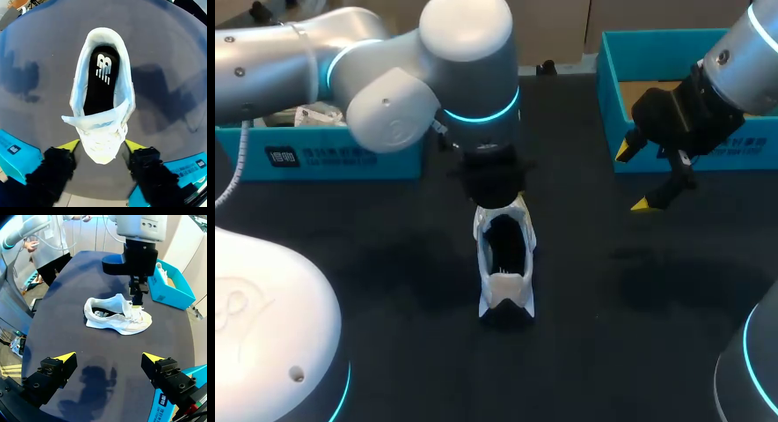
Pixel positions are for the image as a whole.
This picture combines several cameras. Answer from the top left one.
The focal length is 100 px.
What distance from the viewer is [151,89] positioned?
0.724 ft

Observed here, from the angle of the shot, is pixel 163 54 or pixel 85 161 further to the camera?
pixel 85 161

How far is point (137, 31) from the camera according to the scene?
196 millimetres

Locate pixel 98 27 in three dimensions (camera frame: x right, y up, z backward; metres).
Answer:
(-0.014, 0.205, -0.202)

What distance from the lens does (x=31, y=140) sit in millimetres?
288

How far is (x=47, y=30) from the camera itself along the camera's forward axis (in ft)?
0.690

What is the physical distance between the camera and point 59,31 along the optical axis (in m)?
0.210

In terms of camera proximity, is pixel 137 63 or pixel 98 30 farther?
pixel 137 63

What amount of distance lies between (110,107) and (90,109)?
0.045 metres

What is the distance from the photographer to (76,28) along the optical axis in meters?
0.206

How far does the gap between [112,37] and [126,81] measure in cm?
7.0

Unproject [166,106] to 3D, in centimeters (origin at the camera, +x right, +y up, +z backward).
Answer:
(17.1, -0.7, -22.4)

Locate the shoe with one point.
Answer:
(103, 147)

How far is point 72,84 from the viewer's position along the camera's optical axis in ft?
0.774

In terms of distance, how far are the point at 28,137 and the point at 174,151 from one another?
21.84 inches

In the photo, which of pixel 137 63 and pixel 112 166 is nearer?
pixel 137 63

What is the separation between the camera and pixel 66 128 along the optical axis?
259 mm

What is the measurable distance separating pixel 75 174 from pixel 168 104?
1.318 feet
